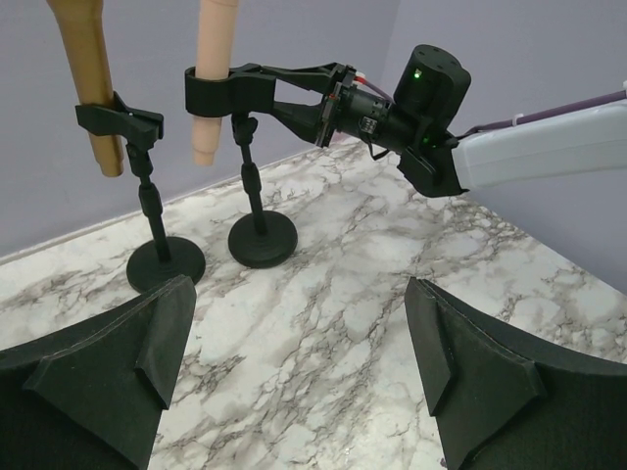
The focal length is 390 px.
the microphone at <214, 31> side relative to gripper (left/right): left
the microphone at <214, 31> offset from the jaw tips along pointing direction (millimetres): 301
